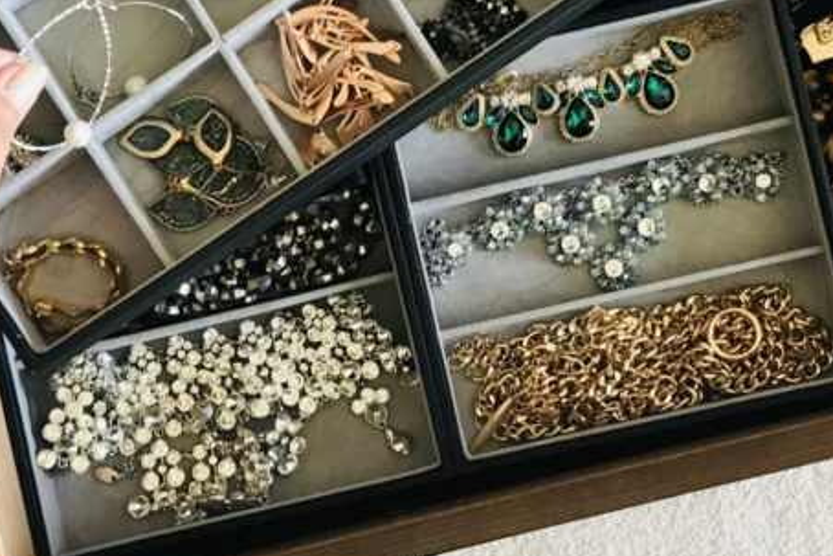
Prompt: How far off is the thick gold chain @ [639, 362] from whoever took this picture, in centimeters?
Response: 87.4 cm.

